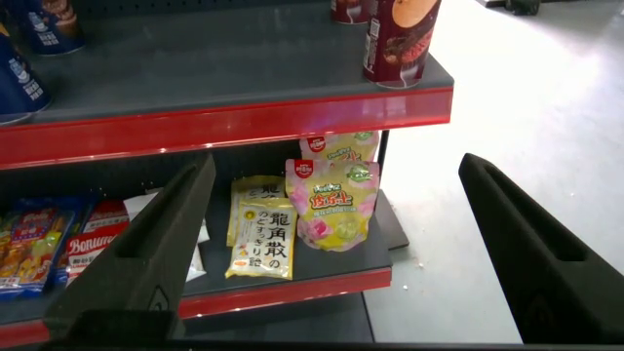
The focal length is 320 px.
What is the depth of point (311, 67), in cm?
36.5
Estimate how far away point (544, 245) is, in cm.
8.5
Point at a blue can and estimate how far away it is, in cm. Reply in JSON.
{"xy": [24, 97], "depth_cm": 29.7}
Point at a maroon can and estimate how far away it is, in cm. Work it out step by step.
Location: (402, 22)
Edge pixels: (366, 39), (428, 45)
Size in pixels = √((428 − 366)² + (45 − 39)²) = 62 px
Real size ≈ 5.9 cm
Depth = focal length × real size ÷ size in pixels = 320 × 5.9 ÷ 62 = 30.5 cm
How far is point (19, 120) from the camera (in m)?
0.296
